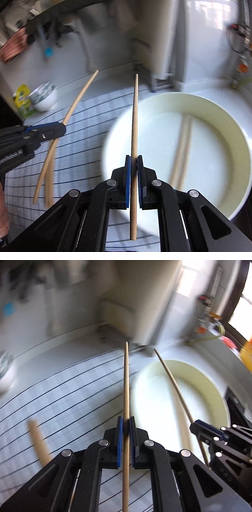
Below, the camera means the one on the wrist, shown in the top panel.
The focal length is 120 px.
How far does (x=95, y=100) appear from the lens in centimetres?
39.1

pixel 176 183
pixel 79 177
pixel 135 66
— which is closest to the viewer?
pixel 176 183

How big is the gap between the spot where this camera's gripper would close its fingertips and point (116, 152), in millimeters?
113

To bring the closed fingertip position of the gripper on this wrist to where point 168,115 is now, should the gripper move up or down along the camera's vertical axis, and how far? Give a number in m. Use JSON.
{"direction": "up", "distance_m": 0.069}

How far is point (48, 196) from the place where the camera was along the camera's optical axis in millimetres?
228

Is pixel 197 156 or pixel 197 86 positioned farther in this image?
pixel 197 86

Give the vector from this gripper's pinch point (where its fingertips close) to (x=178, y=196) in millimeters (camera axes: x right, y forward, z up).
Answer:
(25, -64, -3)

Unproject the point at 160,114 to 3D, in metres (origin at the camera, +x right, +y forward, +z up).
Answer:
(0.087, 0.295, 0.029)

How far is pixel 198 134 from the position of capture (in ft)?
0.787

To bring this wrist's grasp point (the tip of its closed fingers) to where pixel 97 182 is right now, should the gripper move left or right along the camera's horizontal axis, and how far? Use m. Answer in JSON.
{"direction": "left", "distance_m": 0.076}

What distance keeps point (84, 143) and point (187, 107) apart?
289mm

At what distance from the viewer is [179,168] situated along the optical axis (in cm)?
20.5

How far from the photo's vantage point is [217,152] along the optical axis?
202 millimetres

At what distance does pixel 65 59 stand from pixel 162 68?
1.377 feet

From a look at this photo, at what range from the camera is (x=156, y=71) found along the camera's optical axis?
316mm

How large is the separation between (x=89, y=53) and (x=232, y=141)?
1.936 ft

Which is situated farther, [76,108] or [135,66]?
[135,66]

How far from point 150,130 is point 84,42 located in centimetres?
44.8

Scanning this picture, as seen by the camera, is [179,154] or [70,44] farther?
[70,44]

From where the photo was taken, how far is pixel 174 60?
1.023 ft

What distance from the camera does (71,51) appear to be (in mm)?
404

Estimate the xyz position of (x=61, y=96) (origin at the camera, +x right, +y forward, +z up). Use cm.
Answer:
(-32.4, 52.5, 15.0)

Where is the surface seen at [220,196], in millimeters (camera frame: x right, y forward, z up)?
(183, 146, -135)

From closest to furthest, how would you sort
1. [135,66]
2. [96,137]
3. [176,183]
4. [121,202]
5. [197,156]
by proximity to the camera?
[121,202] < [176,183] < [197,156] < [96,137] < [135,66]

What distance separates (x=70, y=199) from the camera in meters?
0.057

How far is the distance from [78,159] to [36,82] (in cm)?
47.4

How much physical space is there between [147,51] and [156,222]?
0.422m
